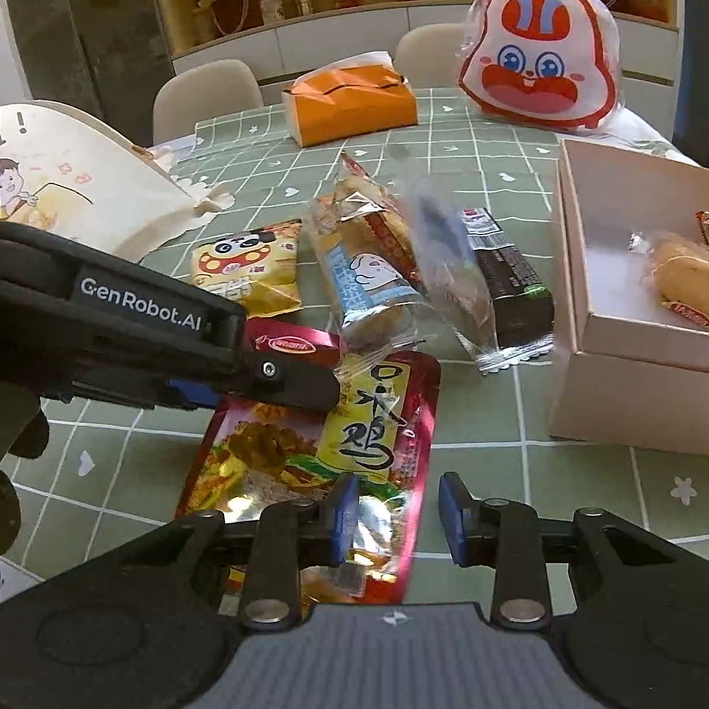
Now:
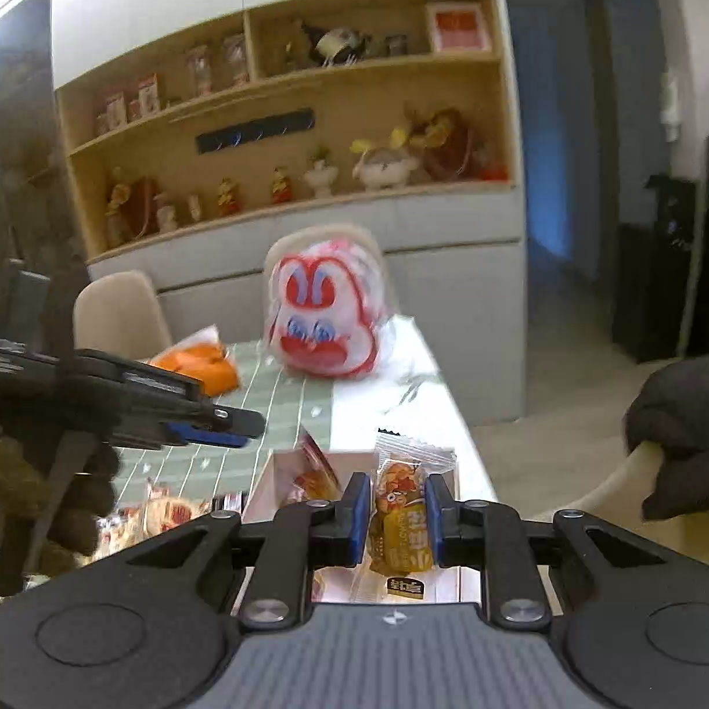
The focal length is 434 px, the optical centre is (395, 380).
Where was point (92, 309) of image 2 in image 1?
[182, 95]
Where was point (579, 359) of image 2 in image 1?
hidden
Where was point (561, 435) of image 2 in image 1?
hidden
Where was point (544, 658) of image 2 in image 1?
on the gripper
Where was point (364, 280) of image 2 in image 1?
[605, 20]
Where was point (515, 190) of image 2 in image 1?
[676, 32]
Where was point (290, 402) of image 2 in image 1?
[501, 140]
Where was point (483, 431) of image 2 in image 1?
hidden
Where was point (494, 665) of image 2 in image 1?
on the gripper
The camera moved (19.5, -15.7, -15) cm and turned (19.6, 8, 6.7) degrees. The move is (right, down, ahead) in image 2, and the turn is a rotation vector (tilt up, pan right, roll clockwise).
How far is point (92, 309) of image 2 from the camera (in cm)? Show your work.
In image 1: (182, 95)
Lens distortion: too large to triangulate
Depth ≈ 131.4 cm
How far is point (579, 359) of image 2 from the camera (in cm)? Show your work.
In image 1: hidden, so can't triangulate
Depth ≈ 221.4 cm
